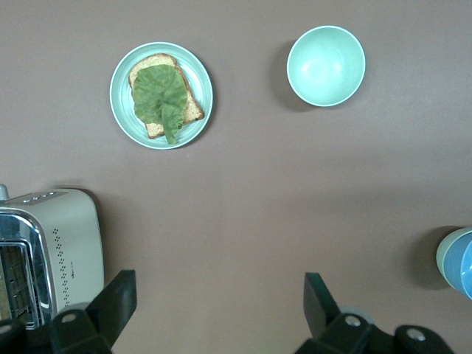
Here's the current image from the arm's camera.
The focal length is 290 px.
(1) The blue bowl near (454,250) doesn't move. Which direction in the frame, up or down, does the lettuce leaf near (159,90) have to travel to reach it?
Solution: down
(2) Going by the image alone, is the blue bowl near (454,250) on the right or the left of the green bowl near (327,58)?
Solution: right
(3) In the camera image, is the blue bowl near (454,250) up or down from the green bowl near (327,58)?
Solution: down
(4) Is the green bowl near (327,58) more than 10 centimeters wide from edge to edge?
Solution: yes
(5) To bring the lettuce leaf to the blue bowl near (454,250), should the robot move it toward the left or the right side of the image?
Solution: right
